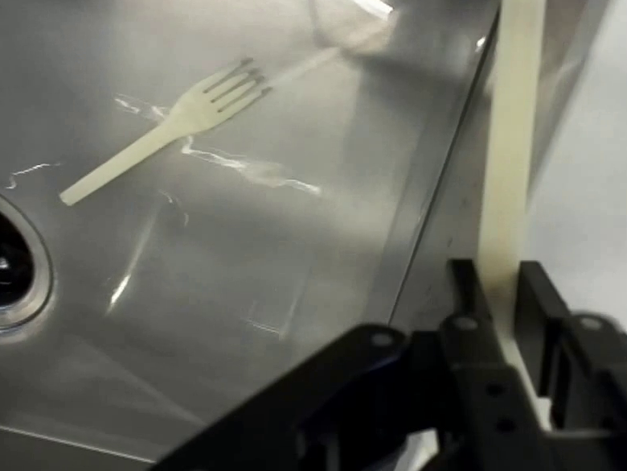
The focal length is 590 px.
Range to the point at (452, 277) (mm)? It's about 155 millimetres away.
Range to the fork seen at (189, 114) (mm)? It's about 351 millimetres away.
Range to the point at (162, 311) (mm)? It's about 416 millimetres away.
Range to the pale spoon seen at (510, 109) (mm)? It's about 148 millimetres away.
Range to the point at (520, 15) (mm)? It's about 143 millimetres away.
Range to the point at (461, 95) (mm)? It's about 331 millimetres away.
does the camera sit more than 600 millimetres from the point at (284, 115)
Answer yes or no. no
